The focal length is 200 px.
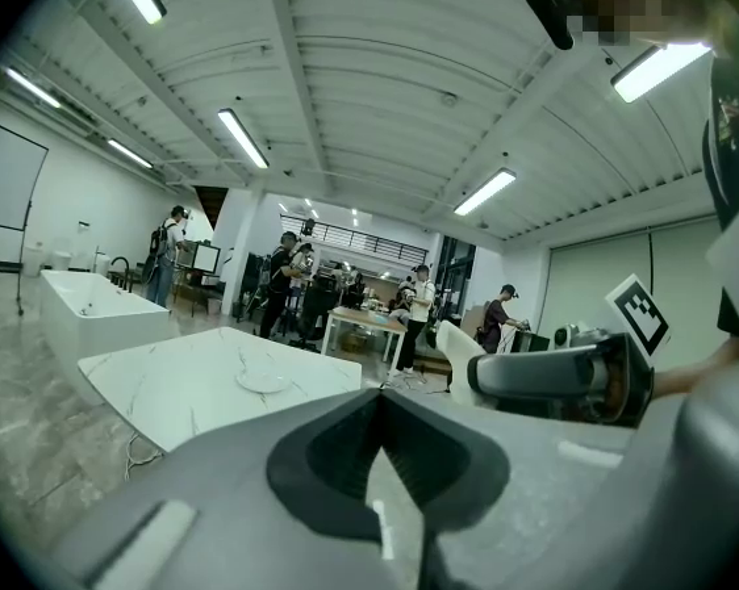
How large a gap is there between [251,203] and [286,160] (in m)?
1.280

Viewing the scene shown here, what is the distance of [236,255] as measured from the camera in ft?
11.577

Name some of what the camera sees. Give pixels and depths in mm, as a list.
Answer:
- plate (264, 383): 523 mm

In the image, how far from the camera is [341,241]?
510.5 cm

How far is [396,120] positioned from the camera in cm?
165.6

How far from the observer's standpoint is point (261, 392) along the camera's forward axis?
1.543 feet

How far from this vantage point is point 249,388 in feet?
1.533

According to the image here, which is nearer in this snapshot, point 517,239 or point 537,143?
point 537,143

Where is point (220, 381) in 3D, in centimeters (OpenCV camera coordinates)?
(-40.7, 23.7, 44.9)

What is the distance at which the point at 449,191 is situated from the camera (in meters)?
2.588

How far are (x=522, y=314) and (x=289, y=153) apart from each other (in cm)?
471.5

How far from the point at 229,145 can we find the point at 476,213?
4.432 meters

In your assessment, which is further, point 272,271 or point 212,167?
point 212,167

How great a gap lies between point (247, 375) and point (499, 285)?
14.801ft

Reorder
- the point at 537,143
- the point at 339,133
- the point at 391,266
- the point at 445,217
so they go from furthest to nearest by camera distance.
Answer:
the point at 391,266 → the point at 445,217 → the point at 339,133 → the point at 537,143

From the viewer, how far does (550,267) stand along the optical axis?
8.786 feet

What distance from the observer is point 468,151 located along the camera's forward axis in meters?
1.805

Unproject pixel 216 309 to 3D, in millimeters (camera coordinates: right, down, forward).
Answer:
(-2980, 293, 3347)
